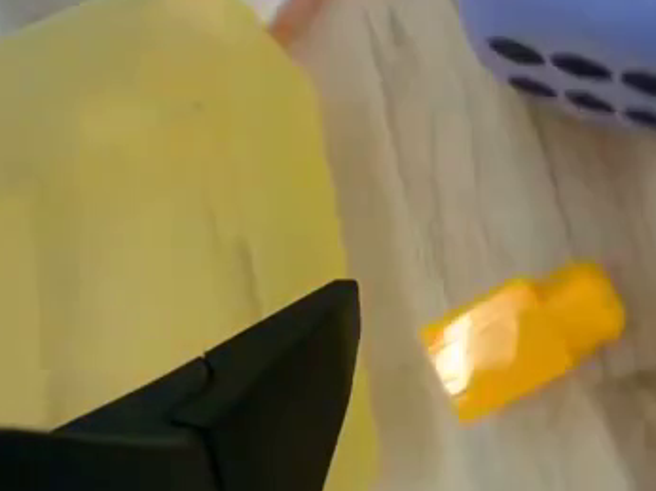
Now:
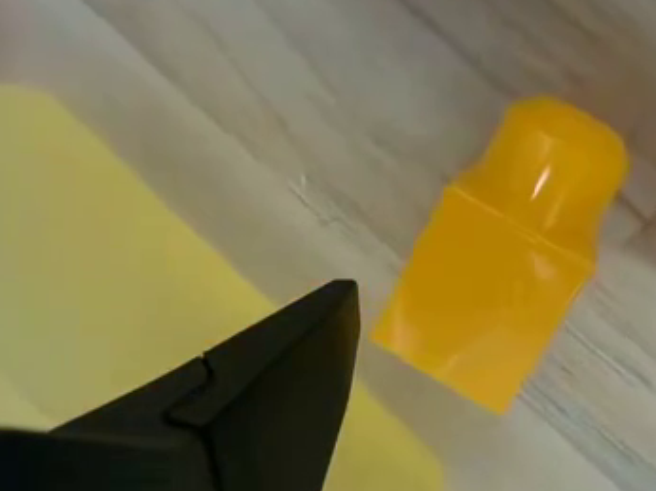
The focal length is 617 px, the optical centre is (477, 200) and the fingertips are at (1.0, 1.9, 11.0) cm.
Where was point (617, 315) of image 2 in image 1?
[558, 428]
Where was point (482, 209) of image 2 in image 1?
[530, 299]
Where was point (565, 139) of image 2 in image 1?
[595, 288]
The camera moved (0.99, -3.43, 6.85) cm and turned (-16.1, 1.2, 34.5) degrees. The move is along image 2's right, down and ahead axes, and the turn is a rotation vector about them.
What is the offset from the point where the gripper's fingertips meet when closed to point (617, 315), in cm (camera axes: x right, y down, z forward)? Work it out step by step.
In image 1: (558, 428)
Lens distortion: small
Corrected for the turn = (558, 428) rotated by (16.1, -1.2, -34.5) degrees = (602, 178)
Parallax in y = 178 - 315 = -137 px
Pixels from centre = 178 - 200 = -22 px
Depth = (focal length * move down - pixels from centre * move ahead) / parallax = (617 * (-3.43) - (-22) * 6.85) / (-137) = (-2116.31 - (-150.7)) / (-137) = -1965.61 / (-137) = 14.3 cm
Right of the camera = (x - centre x) * depth / focal length = (617 - 477) * 14.3 / 617 = 3.2 cm
Down from the camera = (y - centre y) * depth / focal length = (315 - 200) * 14.3 / 617 = 2.7 cm
Offset = (right, down, depth) - fingertips = (3.2, 2.7, 14.3) - (1.0, 1.9, 11.0) = (2.2, 0.8, 3.3) cm
Between the fingers? no
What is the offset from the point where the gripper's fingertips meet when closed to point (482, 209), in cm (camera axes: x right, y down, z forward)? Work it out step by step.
In image 1: (530, 299)
Lens distortion: small
Corrected for the turn = (530, 299) rotated by (16.1, -1.2, -34.5) degrees = (513, 91)
Parallax in y = 91 - 209 = -118 px
Pixels from centre = 91 - 200 = -109 px
Depth = (focal length * move down - pixels from centre * move ahead) / parallax = (617 * (-3.43) - (-109) * 6.85) / (-118) = (-2116.31 - (-746.65)) / (-118) = -1369.66 / (-118) = 11.6 cm
Right of the camera = (x - centre x) * depth / focal length = (482 - 477) * 11.6 / 617 = 0.1 cm
Down from the camera = (y - centre y) * depth / focal length = (209 - 200) * 11.6 / 617 = 0.2 cm
Offset = (right, down, depth) - fingertips = (0.1, 0.2, 11.6) - (1.0, 1.9, 11.0) = (-0.9, -1.7, 0.6) cm
Between the fingers? maybe
